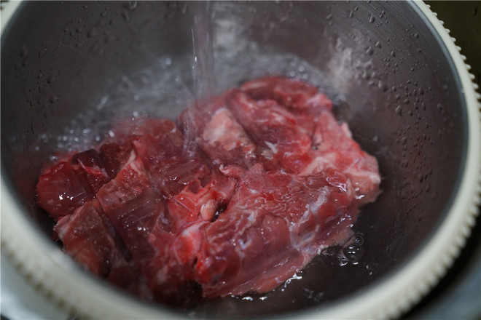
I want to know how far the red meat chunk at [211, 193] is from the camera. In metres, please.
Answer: 0.303 metres
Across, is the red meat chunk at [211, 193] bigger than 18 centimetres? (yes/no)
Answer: no
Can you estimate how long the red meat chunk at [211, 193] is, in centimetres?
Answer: 15.5 centimetres
